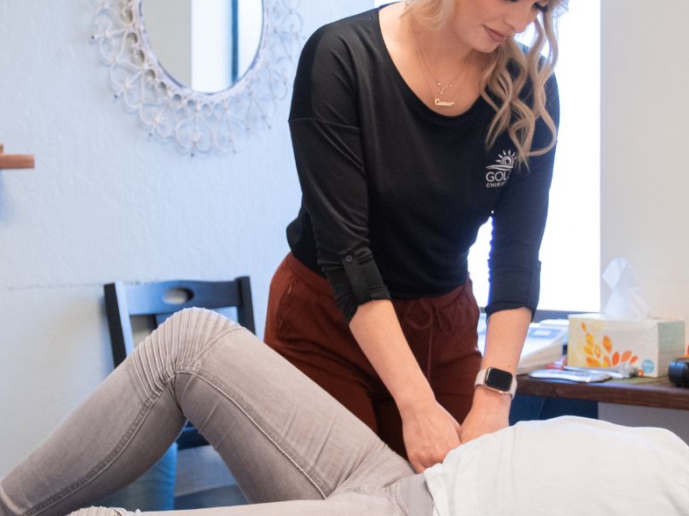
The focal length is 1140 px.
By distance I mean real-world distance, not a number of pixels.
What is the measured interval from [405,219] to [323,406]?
349 mm

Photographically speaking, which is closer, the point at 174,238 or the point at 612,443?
the point at 612,443

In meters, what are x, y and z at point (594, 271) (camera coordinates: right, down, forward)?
(0.68, 0.04, 3.09)

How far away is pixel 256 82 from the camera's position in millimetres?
3026

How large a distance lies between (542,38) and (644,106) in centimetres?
80

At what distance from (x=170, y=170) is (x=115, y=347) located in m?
0.48

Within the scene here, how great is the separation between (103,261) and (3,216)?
0.28 m

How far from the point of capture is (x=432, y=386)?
1892mm

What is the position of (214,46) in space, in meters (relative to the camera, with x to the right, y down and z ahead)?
(-0.33, -0.54, 2.93)

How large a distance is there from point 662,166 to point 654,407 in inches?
20.6

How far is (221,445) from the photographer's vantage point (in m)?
1.57

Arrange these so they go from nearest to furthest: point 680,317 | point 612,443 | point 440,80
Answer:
point 612,443
point 440,80
point 680,317

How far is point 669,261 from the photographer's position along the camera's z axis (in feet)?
8.09

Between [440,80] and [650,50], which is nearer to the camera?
[440,80]

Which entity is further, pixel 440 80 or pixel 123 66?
pixel 123 66

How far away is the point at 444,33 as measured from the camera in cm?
171

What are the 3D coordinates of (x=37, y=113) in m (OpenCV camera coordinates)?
(-0.68, -0.32, 2.55)

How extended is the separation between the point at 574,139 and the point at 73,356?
1.44 m

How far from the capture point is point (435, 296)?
184cm

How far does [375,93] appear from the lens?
1711mm

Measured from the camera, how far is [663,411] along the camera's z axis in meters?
2.48

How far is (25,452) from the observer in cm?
258

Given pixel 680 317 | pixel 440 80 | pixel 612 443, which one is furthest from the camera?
pixel 680 317
